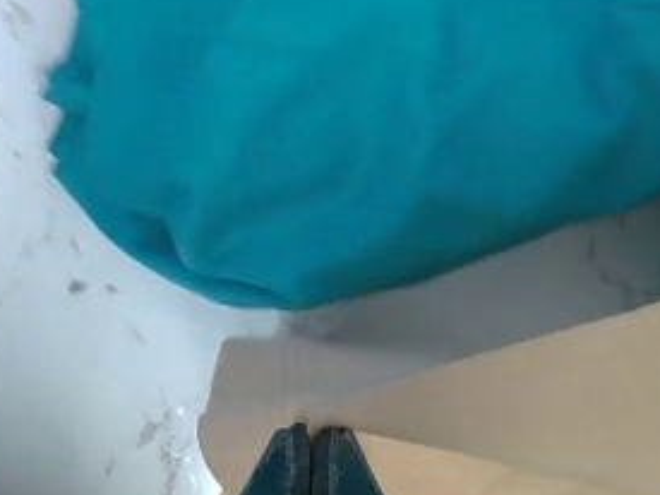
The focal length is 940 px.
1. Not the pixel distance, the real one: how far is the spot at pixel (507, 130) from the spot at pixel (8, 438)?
~23 centimetres
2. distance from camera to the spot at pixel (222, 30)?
~33 centimetres
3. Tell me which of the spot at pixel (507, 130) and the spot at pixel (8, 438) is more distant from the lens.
the spot at pixel (8, 438)
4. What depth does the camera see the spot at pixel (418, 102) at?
~32 centimetres
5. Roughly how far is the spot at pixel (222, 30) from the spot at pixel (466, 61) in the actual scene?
~8 centimetres
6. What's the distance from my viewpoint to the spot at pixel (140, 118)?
~34 centimetres
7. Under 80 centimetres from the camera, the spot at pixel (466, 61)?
yes
